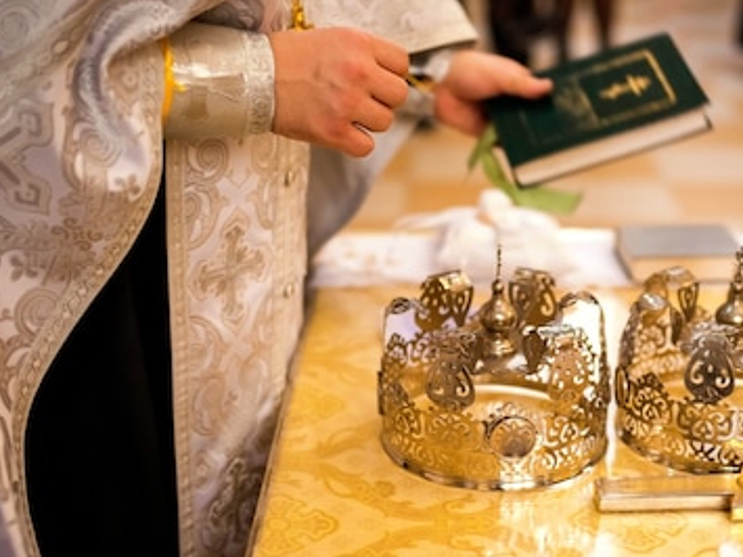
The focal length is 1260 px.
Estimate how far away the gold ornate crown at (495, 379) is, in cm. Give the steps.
Edges: (377, 379), (610, 379)
Physical size ≈ 22.2 cm
Size in the image = 610 − 377 = 233 px
Distance = focal length × physical size ÷ size in the image = 1260 × 22.2 ÷ 233 = 120.1 cm
